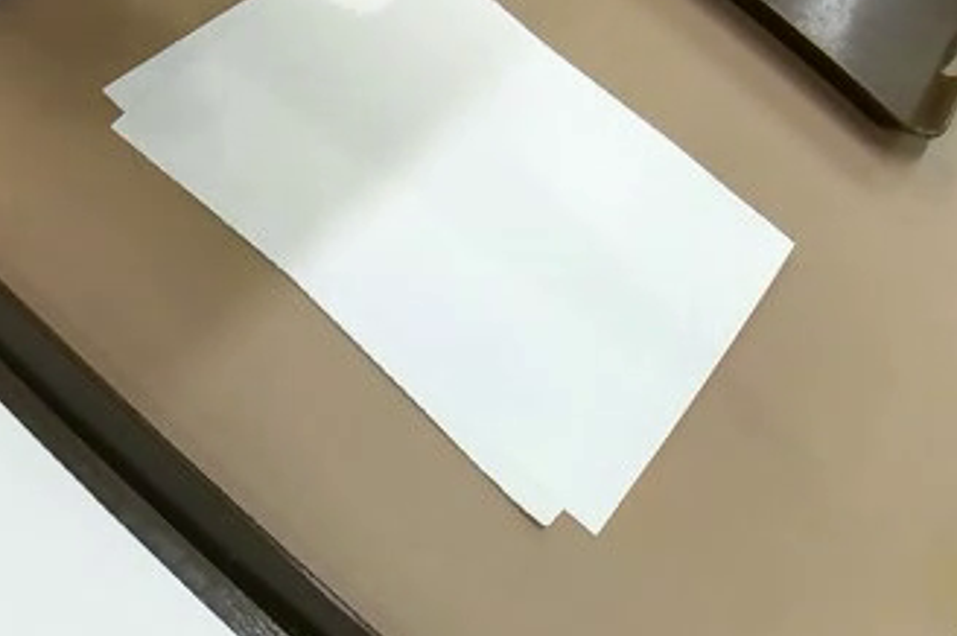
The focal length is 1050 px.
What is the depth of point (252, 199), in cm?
48.6
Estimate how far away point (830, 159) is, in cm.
56.9
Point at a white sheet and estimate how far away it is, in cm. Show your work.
Position in the image: (520, 249)
Edges: (226, 16), (688, 401)
Size in pixels = √((688 - 226)² + (401 - 16)²) = 601 px
Physical size ≈ 30.6 cm
Depth = focal length · physical size / size in pixels = 1050 · 30.6 / 601 = 53.5 cm
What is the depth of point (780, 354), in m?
0.513
